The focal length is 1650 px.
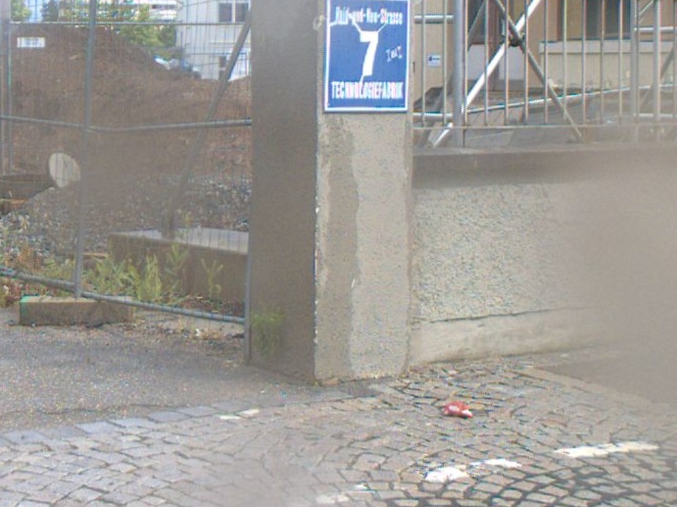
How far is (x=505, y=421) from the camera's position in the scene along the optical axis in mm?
6921

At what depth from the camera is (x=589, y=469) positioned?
6.20 metres

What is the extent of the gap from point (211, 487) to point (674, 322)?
405cm

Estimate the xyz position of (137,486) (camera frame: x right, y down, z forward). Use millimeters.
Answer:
(-689, 762, 5680)

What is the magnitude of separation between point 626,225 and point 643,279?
0.33 m

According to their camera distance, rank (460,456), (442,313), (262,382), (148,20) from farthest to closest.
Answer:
(148,20)
(442,313)
(262,382)
(460,456)

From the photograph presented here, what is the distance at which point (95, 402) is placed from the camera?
6.85 meters

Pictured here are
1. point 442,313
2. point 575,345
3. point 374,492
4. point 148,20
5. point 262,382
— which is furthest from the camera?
point 148,20

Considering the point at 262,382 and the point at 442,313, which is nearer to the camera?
the point at 262,382

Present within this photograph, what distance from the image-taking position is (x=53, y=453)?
6062mm

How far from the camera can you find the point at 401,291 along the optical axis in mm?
7666

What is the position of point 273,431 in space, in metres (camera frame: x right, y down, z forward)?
(-0.26, 0.65, 6.47)

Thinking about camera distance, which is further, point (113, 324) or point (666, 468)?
point (113, 324)

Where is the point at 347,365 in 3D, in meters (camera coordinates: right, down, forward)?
(0.03, 0.48, 7.50)

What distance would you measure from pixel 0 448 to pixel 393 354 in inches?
86.9

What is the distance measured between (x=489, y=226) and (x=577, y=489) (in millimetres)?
2336

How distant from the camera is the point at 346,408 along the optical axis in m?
7.20

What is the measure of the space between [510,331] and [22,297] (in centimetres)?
302

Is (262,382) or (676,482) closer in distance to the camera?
(676,482)

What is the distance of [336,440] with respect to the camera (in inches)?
257

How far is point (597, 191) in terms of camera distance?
339 inches

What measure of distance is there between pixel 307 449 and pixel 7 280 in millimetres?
4315

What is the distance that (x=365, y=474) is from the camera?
5.95m
